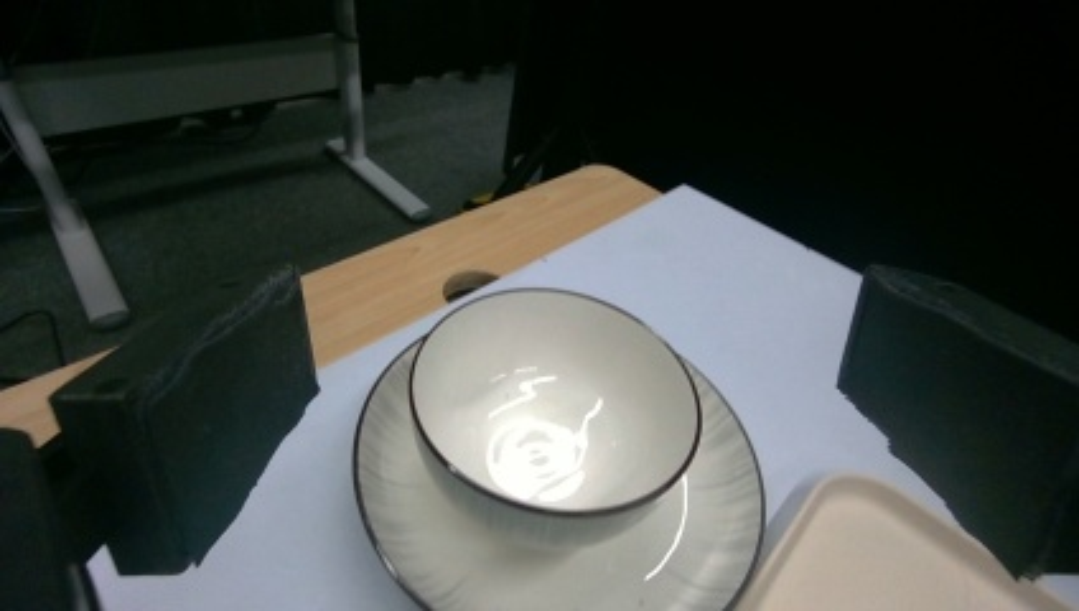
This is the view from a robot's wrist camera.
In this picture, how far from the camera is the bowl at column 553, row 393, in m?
Close to 0.273m.
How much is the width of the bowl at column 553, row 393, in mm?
It measures about 112mm.
